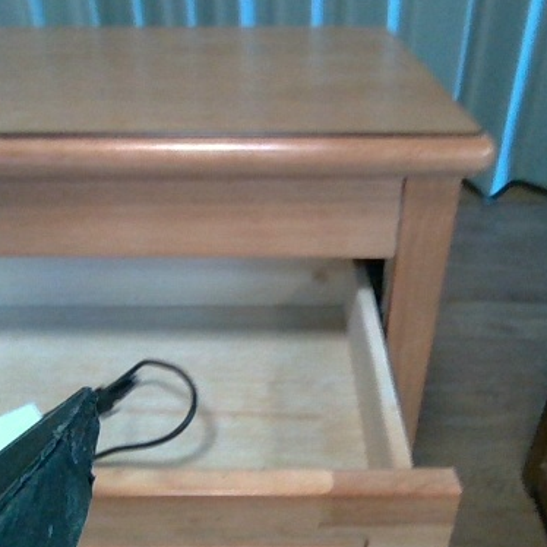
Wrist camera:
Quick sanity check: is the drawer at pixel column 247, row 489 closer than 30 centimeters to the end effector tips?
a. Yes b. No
a
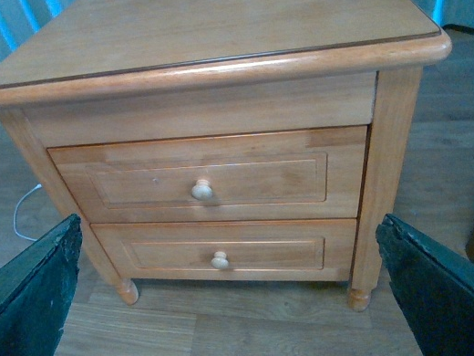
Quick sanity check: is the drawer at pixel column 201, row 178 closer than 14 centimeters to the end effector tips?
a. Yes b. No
b
